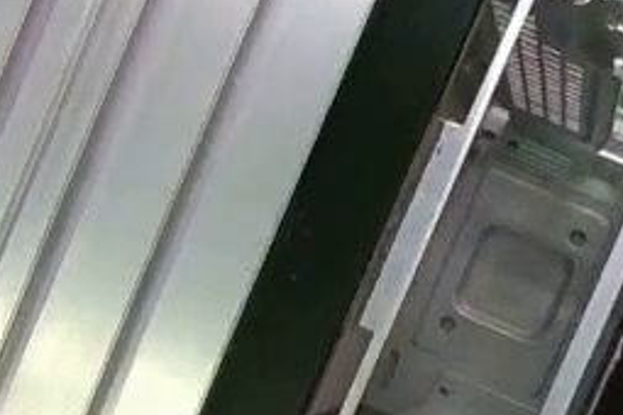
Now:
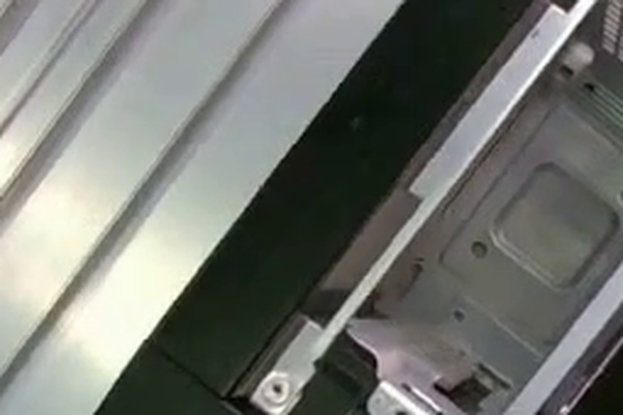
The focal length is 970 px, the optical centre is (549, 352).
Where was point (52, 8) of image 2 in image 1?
out of view
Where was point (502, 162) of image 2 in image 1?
[448, 235]
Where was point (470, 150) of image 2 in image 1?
[405, 273]
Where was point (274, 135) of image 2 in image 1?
[228, 264]
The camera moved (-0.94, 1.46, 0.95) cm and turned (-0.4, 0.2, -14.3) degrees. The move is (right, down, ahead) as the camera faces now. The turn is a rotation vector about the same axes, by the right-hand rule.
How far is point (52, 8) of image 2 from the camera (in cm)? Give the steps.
In image 1: out of view, so can't triangulate
Depth: about 35.2 cm
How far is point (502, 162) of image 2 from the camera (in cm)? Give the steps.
In image 1: (448, 235)
Lens distortion: small
Corrected for the turn = (448, 235) rotated by (0.4, -0.2, 14.3) degrees = (477, 206)
Shift in y = 206 - 162 = 44 px
Pixels from centre = 206 - 352 = -146 px
Depth = (focal length * move down - pixels from centre * move ahead) / shift = (970 * 1.46 - (-146) * 0.95) / 44 = (1416.2 - (-138.7)) / 44 = 1554.9 / 44 = 35.3 cm
